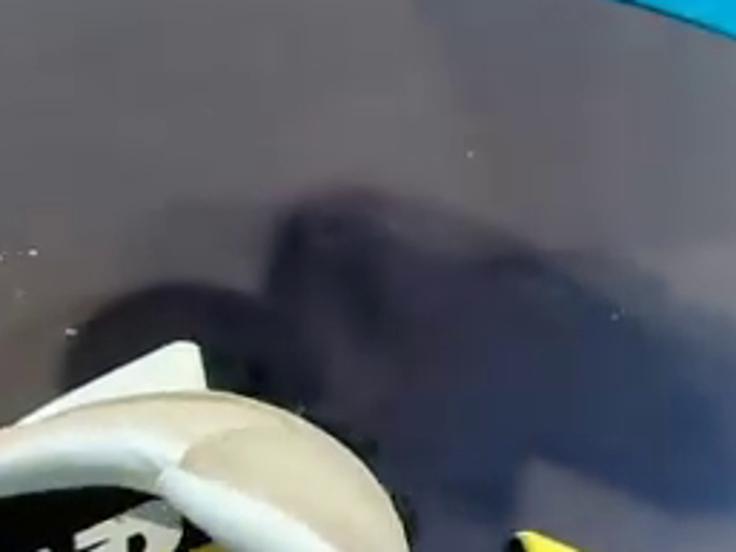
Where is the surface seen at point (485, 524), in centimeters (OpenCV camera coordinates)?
(4.2, 8.9, 20.0)

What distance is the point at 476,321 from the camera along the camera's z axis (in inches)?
8.44

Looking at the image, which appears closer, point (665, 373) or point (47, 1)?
point (47, 1)

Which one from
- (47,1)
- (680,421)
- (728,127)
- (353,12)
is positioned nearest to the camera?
(47,1)

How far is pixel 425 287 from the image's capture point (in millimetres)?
209

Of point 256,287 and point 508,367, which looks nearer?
point 256,287

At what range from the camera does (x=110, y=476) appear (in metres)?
0.080

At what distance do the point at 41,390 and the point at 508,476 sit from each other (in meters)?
0.161

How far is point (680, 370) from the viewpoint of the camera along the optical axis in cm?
25.3

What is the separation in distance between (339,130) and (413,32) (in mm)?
59

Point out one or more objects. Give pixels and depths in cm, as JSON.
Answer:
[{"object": "shoe", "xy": [267, 473], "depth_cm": 8.1}]

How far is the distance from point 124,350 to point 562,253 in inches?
6.65

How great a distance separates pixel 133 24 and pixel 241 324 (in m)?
0.112

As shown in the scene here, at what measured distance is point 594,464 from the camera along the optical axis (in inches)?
8.78

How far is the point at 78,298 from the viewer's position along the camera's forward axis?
0.165 meters

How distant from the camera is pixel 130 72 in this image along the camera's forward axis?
0.183 m

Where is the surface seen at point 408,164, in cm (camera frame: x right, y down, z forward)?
(1.4, -4.1, 21.6)

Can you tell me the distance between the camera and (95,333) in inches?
6.50
